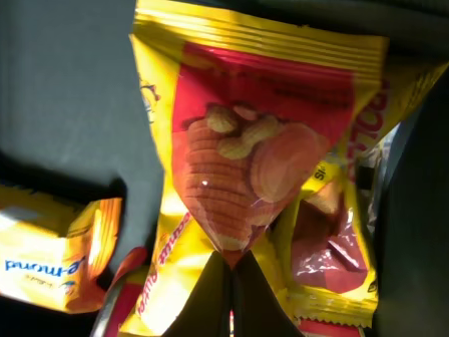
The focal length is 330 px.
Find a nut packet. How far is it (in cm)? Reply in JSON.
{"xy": [32, 241], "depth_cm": 13.4}
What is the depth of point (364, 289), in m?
0.120
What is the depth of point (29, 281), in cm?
14.3
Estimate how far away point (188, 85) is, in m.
0.090
